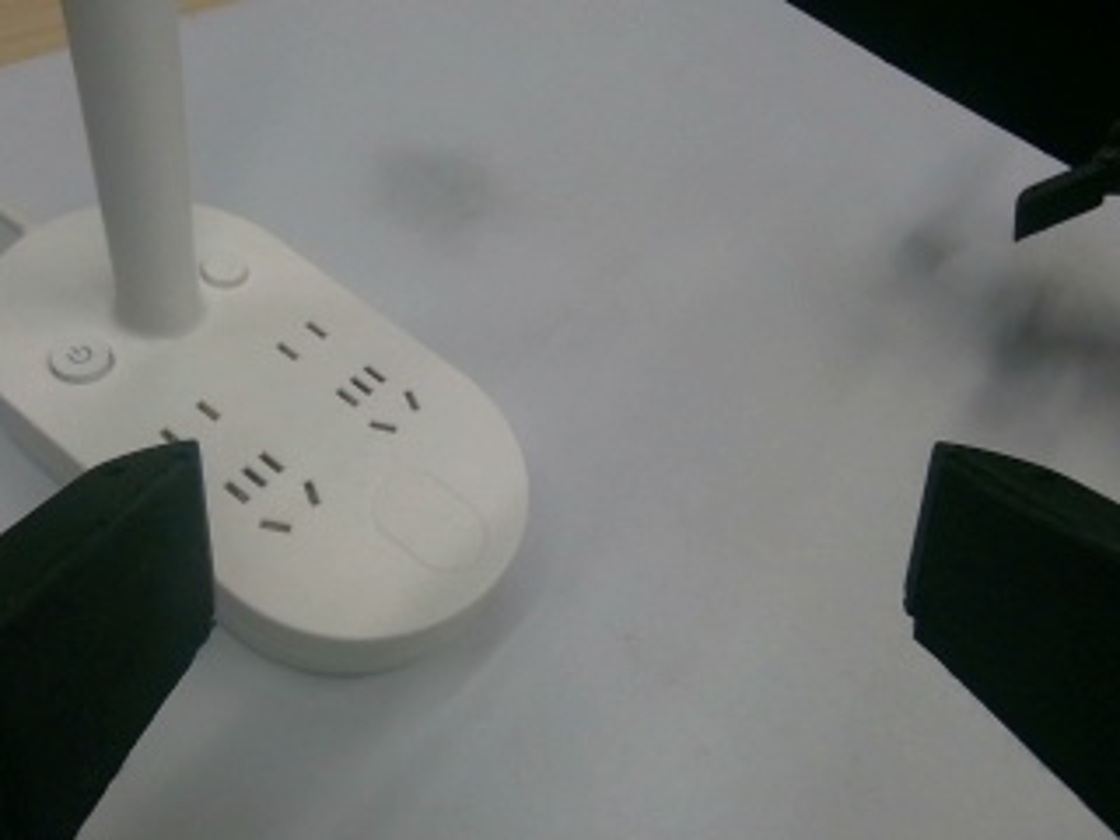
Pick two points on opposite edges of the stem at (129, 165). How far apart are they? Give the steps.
True size: about 2.2 cm
Edges: (94, 172), (188, 156)
Apparent size = sqrt((188 - 94)^2 + (172 - 156)^2) = 95 px
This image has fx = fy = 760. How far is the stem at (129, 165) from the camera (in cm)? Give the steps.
Distance from the camera = focal length * true size / apparent size = 760 * 2.2 / 95 = 17.6 cm
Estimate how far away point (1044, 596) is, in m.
0.07
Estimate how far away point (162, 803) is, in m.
0.19
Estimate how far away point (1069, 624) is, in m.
0.07
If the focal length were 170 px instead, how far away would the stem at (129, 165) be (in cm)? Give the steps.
Distance from the camera = focal length * true size / apparent size = 170 * 2.2 / 95 = 3.9 cm
